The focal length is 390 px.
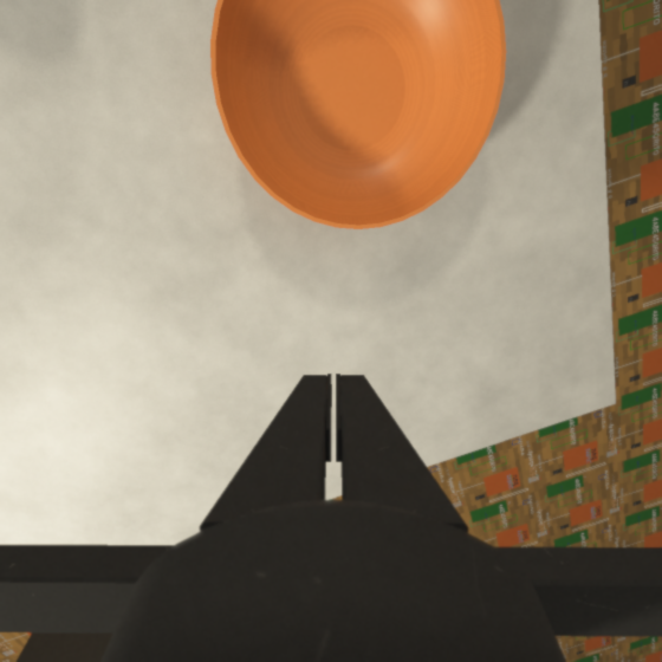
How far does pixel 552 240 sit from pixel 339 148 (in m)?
0.206

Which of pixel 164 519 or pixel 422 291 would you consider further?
pixel 164 519

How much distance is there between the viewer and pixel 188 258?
323 millimetres

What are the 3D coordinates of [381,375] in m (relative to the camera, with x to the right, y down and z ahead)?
(0.049, 0.043, 0.383)

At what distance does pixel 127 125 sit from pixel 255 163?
10.5cm

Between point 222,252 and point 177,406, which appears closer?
point 222,252

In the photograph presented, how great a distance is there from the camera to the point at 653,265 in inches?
41.30

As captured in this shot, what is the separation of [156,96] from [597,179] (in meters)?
0.357

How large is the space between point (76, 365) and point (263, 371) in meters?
0.163

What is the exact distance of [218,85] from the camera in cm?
24.0

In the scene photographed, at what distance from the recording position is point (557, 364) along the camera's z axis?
0.399 metres

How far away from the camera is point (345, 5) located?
0.267 m

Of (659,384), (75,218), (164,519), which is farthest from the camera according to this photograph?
(659,384)

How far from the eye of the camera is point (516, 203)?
334mm

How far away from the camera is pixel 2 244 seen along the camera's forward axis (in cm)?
30.5

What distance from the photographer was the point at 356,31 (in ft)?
0.899

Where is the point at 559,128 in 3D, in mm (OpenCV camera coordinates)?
(184, -163, 315)

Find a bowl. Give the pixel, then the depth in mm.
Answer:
[357, 99], 290 mm
